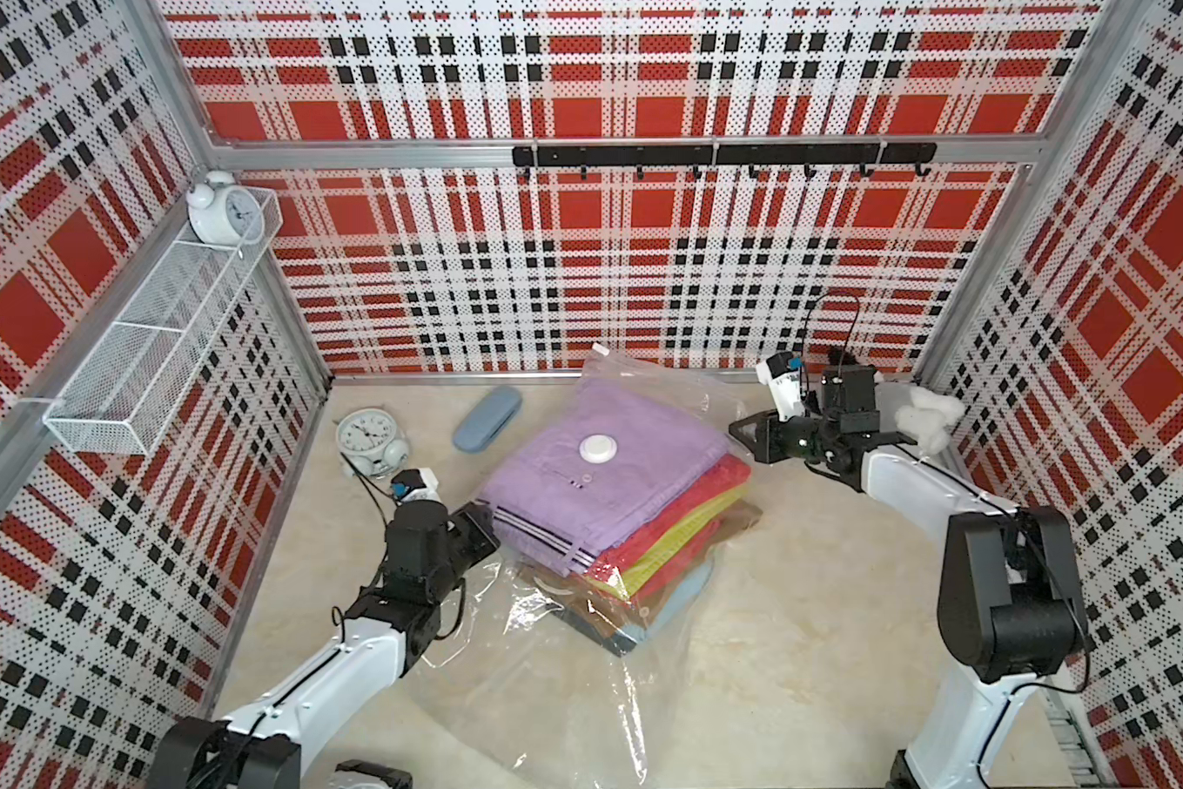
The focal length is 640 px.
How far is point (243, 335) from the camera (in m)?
1.028
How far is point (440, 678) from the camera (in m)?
0.830
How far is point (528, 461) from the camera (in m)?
0.917
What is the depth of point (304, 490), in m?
1.071
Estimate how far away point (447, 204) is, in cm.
100.2
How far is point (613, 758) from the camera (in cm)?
74.4
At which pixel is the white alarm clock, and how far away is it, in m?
(227, 213), 0.817 m
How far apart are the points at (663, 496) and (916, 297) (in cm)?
66.4
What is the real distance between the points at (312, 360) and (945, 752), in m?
1.144
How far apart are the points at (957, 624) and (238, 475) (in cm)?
99.6
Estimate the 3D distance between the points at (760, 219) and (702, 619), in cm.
63.9
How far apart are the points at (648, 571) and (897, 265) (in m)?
0.702
